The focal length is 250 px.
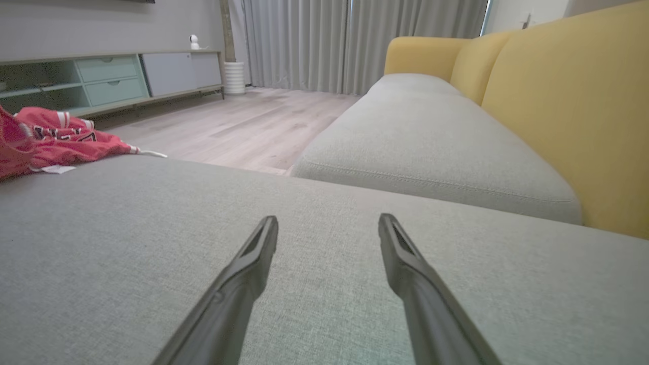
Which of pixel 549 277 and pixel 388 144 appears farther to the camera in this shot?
pixel 388 144

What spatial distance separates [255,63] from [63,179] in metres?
3.973

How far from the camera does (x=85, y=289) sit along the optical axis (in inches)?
6.54

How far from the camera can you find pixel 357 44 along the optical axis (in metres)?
3.165

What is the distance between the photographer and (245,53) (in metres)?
3.555

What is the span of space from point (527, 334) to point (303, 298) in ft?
0.466

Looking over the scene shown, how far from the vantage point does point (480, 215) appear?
0.285 meters

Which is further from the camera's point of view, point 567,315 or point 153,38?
point 153,38

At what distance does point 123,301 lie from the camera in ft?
0.524

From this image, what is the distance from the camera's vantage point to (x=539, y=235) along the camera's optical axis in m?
0.249

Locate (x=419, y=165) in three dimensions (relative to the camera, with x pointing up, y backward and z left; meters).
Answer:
(0.071, -0.470, -0.178)

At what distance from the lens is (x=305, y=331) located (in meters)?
0.147

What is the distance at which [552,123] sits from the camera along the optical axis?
59.6cm

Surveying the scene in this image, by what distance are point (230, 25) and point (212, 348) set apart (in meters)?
3.704

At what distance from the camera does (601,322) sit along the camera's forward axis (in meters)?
0.158

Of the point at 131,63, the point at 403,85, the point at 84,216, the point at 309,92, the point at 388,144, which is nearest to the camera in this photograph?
the point at 84,216

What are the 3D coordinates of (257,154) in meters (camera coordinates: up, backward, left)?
(0.276, -1.437, 0.386)

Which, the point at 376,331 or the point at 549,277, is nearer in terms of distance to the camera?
the point at 376,331

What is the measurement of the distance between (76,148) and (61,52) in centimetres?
219.2

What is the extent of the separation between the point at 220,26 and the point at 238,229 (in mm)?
3729

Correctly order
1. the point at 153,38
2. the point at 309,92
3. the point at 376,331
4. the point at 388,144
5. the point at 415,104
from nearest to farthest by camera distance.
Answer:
the point at 376,331
the point at 388,144
the point at 415,104
the point at 153,38
the point at 309,92

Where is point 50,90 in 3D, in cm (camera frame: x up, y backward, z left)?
(70.5, -147.2, 172.6)

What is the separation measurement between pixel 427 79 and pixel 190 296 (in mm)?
2087
